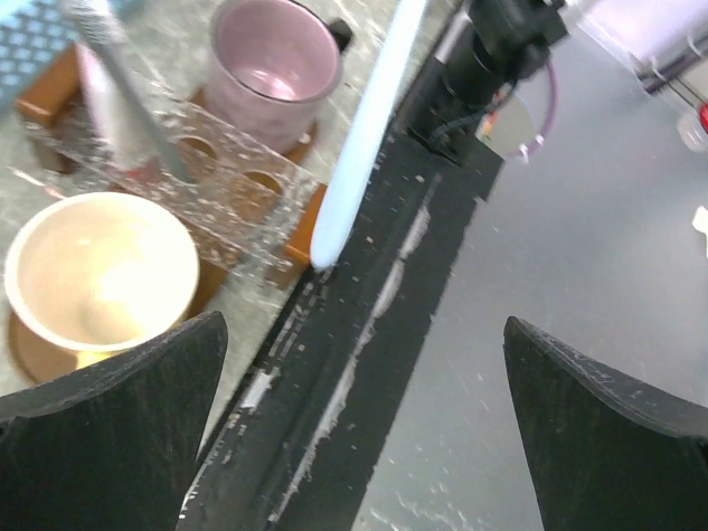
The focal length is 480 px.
From where the picture was taken, the point at 598,19 is about 683 millimetres away.
The estimated depth of the point at 490,186 from the camera is 516 millimetres.
The depth of the point at 413,318 is 433 millimetres.
The distance from the camera to the point at 226,458 is 349 millimetres.
